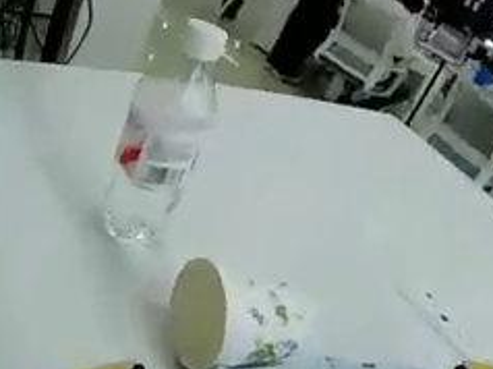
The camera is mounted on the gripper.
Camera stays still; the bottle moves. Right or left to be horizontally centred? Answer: Right
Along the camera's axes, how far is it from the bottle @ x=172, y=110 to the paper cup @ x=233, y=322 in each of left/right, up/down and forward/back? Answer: 1.8 in to the right; 4.9 in down; 1.7 in back
